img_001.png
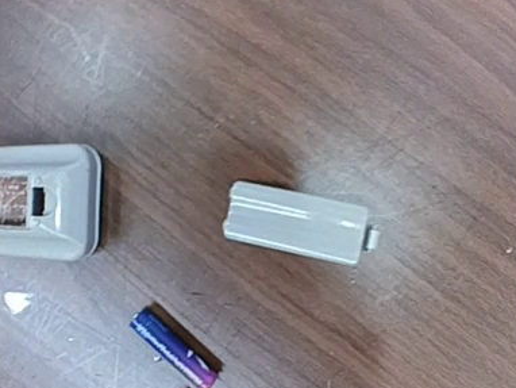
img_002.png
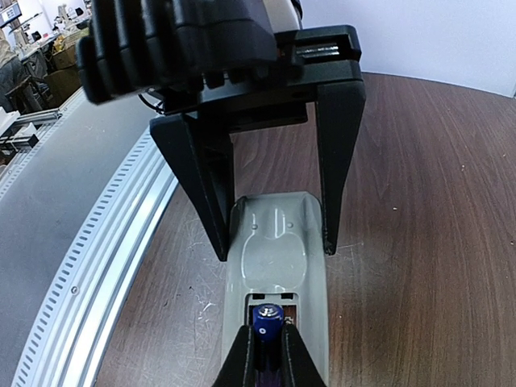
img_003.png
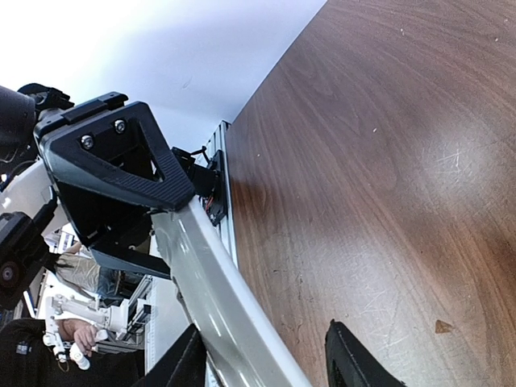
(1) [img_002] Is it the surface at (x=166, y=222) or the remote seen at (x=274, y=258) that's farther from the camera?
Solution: surface at (x=166, y=222)
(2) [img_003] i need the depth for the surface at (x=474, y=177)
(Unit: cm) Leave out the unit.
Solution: 17.5
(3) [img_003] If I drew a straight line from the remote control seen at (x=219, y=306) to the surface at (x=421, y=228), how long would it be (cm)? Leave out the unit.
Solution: 19.6
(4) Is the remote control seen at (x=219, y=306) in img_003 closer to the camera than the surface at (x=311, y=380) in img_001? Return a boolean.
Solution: True
